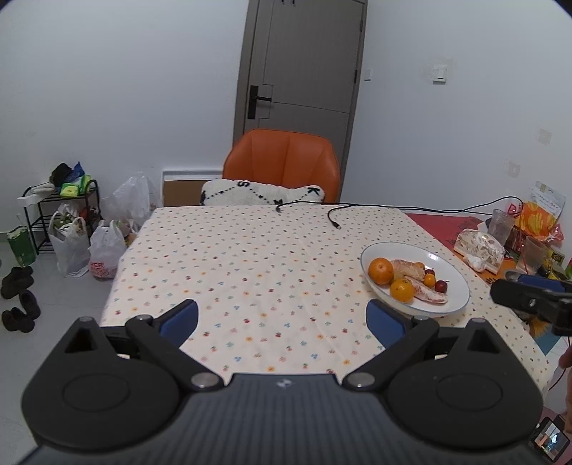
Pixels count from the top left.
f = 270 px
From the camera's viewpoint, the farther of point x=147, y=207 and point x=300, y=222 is point x=147, y=207.
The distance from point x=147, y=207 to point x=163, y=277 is 1331 millimetres.
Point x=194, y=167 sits 1745 millimetres from the camera.
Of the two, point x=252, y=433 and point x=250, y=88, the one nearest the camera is point x=252, y=433.
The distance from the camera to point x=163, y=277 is 383 millimetres.
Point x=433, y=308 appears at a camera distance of 371 millimetres.
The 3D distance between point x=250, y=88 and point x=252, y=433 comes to 1871 millimetres.
